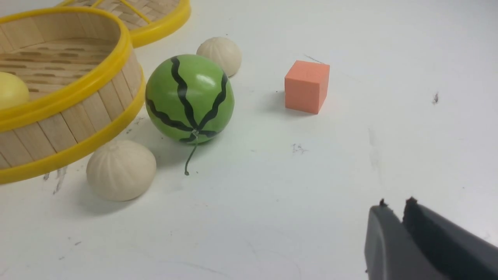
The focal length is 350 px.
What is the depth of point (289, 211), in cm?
25.6
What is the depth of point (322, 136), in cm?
31.2
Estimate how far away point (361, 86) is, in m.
0.36
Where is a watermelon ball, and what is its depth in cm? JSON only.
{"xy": [189, 93], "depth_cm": 27.1}
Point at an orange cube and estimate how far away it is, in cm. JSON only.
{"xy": [306, 77], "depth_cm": 32.4}
